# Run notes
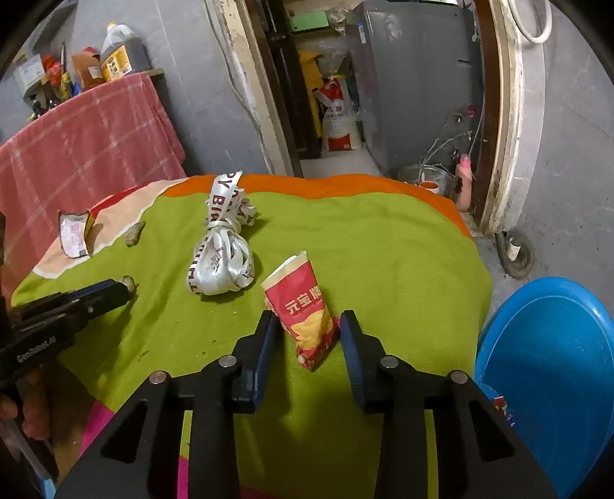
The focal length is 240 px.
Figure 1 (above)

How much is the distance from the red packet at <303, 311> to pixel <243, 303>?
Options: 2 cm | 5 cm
5 cm
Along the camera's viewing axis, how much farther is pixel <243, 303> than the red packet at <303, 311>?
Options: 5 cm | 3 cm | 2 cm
3 cm
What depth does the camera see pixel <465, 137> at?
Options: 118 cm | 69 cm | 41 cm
69 cm
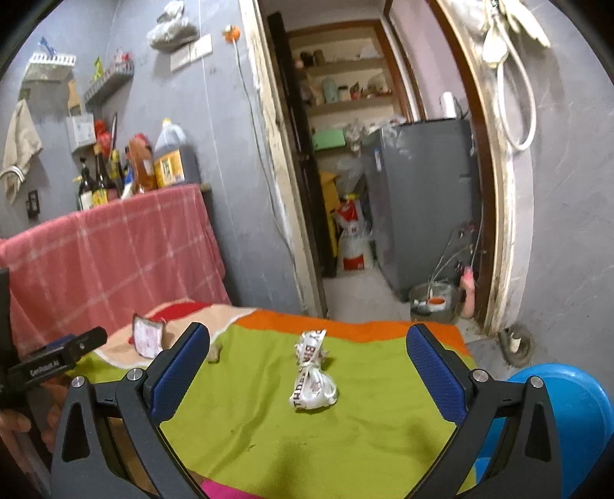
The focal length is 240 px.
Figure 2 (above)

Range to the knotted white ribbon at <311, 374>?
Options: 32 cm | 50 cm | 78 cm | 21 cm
21 cm
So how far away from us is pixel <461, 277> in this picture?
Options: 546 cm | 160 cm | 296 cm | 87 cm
87 cm
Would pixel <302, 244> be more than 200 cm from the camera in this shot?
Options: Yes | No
No
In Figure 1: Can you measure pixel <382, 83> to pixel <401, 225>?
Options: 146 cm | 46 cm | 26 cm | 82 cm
82 cm
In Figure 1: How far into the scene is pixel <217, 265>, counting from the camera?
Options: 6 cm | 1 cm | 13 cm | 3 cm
13 cm
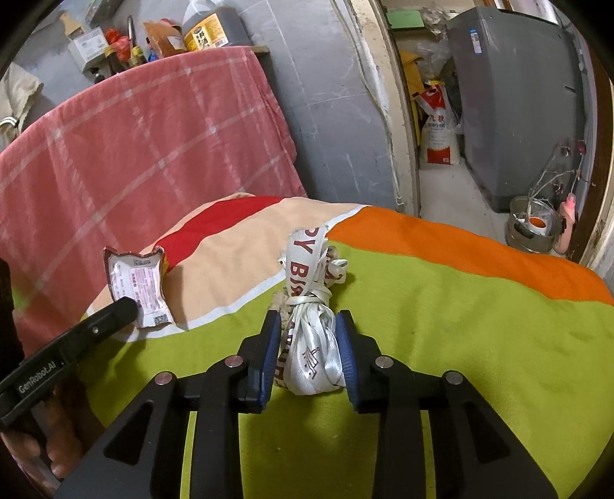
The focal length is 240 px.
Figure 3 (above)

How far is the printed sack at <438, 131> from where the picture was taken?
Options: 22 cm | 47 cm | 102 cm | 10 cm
102 cm
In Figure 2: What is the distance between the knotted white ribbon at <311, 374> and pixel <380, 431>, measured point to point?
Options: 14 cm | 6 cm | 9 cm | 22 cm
9 cm
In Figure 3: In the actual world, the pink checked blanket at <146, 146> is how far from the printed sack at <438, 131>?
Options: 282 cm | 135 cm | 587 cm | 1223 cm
135 cm
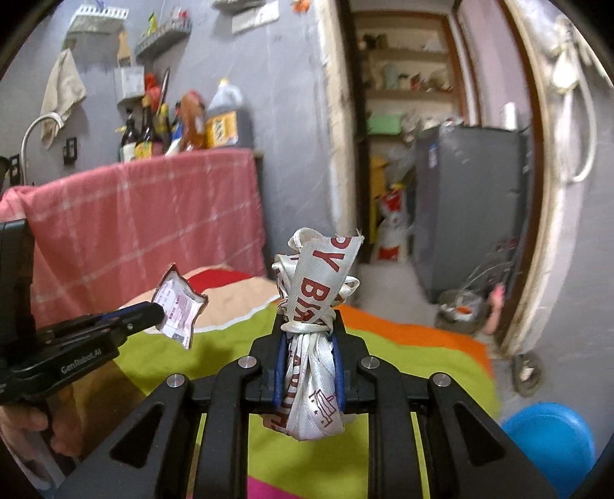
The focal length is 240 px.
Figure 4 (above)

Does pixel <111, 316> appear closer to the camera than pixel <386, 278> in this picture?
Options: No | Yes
Yes
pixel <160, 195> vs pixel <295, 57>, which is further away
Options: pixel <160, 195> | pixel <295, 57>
pixel <295, 57>
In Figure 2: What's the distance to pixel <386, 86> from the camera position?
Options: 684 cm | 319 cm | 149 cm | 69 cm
149 cm
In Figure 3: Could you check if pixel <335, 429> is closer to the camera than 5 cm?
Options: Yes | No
No
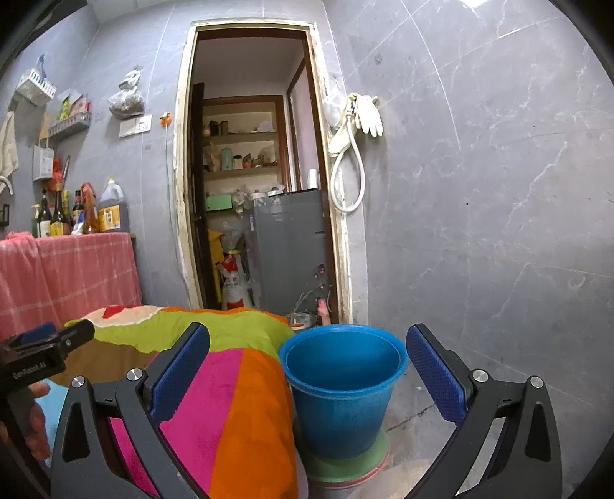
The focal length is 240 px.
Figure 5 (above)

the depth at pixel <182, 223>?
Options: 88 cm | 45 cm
88 cm
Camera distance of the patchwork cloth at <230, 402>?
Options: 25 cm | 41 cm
25 cm
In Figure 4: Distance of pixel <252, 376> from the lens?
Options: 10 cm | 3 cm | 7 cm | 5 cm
7 cm
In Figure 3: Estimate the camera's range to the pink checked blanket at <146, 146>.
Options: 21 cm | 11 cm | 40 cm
21 cm
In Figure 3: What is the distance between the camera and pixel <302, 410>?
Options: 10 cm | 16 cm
10 cm
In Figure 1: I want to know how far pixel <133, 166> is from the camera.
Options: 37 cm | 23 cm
37 cm
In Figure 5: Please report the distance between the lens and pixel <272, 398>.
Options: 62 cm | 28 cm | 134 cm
28 cm
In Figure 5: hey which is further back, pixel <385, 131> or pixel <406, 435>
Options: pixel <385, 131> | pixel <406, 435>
pixel <385, 131>
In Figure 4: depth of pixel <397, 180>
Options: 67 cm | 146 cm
146 cm
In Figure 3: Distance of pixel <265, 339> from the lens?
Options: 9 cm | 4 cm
9 cm
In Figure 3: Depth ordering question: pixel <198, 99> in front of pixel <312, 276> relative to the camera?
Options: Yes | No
No
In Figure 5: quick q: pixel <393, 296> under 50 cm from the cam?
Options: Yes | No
No
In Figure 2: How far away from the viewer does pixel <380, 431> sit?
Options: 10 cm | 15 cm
15 cm
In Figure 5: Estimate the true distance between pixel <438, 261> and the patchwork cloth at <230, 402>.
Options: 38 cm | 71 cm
71 cm
